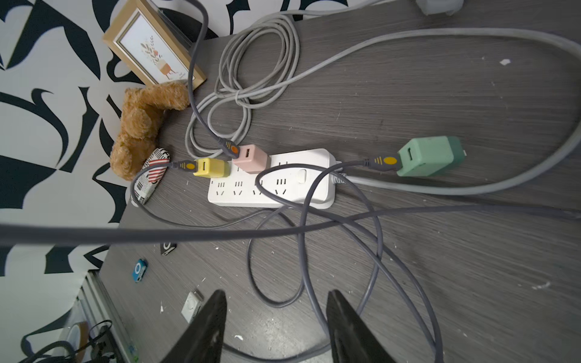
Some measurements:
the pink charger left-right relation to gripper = left
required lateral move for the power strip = left
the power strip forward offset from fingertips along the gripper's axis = 24.0 cm
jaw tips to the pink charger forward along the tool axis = 20.2 cm
